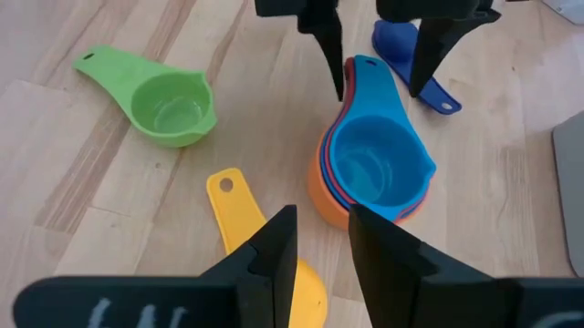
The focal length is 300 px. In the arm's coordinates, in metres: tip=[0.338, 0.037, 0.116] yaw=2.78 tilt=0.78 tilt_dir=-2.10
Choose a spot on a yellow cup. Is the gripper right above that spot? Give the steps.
Yellow cup: at (310, 297)
Where the gripper would land: (279, 255)
Error right in the picture: about 0.017 m
Error up in the picture: about -0.029 m
Picture right, in the arm's axes = (cos(yaw), sin(yaw)) = (cos(2.78), sin(2.78)) = (-0.935, 0.354)
Picture up, in the arm's axes = (-sin(yaw), cos(yaw)) = (-0.354, -0.935)
Move = error right * picture right + error up * picture up = 0.017 * (-0.935, 0.354) + (-0.029) * (-0.354, -0.935) = (-0.006, 0.033) m
New position = tip + move = (0.338, 0.037) + (-0.006, 0.033) = (0.332, 0.070) m
Distance to move = sqrt((-0.006)^2 + 0.033^2) = 0.034 m
Lined up (within 0.02 m)? 0.034 >= 0.02, so no
